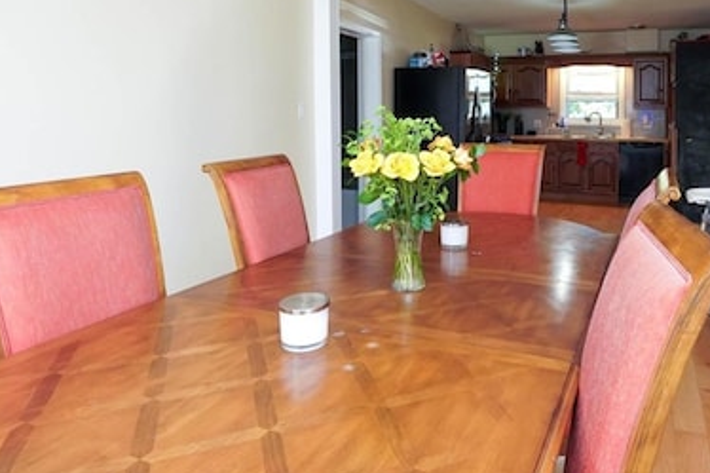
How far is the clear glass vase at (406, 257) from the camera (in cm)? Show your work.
Edges: (408, 223), (408, 292)
Physical span ~ 18.1 cm
Span in pixels = 292 - 223 = 69 px
Focal length ~ 630 px
Depth = focal length * physical span / span in pixels = 630 * 18.1 / 69 = 165.3 cm
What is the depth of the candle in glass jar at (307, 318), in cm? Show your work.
Edges: (304, 292), (304, 352)
Physical span ~ 11.5 cm
Span in pixels = 352 - 292 = 60 px
Depth = focal length * physical span / span in pixels = 630 * 11.5 / 60 = 120.8 cm
